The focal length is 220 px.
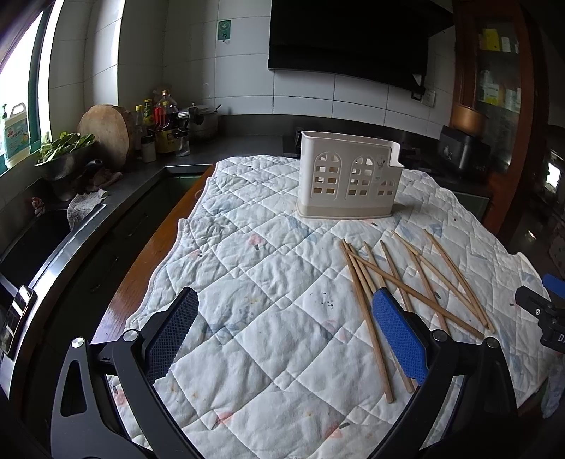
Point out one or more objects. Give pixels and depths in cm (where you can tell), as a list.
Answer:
- cloth (264,264): 29.0 cm
- wooden table (148,254): 30.5 cm
- round chopping board (103,136)

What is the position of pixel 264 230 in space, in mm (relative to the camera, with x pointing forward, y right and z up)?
(357, -33, -3)

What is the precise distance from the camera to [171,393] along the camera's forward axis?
0.450ft

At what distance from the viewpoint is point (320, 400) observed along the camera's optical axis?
14.6 centimetres

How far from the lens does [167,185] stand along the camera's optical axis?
735mm

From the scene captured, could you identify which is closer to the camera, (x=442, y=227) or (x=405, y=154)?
(x=442, y=227)

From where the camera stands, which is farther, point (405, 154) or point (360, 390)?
point (405, 154)

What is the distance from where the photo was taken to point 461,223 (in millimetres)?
407

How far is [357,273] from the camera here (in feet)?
0.901

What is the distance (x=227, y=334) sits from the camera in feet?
0.663

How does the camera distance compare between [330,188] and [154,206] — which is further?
[154,206]

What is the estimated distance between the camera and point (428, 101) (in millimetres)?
982

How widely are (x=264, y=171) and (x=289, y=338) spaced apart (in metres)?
0.473

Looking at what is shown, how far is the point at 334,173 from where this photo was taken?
345mm

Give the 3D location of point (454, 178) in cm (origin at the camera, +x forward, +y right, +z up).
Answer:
(80.1, 82.4, 24.0)

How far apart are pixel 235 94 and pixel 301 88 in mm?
362

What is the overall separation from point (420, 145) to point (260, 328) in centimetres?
144.1

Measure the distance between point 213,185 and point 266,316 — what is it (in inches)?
14.41
